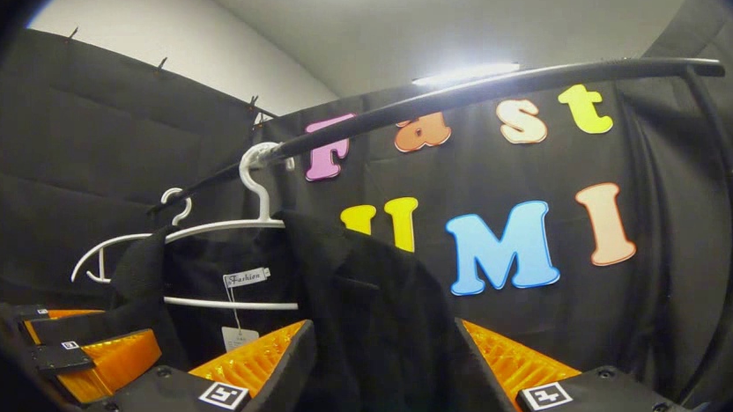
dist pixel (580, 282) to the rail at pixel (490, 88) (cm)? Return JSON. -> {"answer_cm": 82.9}
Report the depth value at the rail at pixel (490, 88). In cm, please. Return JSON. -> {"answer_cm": 16.8}
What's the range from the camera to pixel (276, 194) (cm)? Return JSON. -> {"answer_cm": 121.8}
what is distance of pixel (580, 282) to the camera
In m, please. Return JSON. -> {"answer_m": 0.655}
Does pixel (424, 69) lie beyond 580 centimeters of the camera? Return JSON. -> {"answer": false}
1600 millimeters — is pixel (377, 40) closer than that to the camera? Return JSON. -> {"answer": false}
